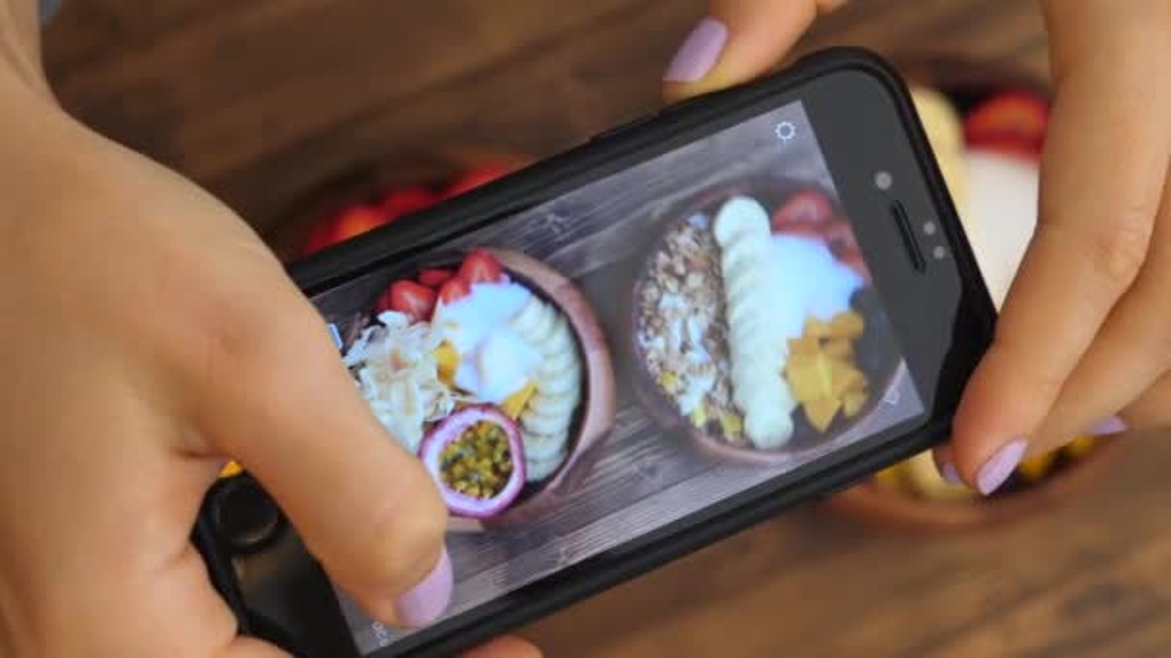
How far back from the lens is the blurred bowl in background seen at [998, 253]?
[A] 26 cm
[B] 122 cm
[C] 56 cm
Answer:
[C]
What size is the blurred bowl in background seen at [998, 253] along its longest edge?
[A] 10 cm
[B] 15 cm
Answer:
[B]
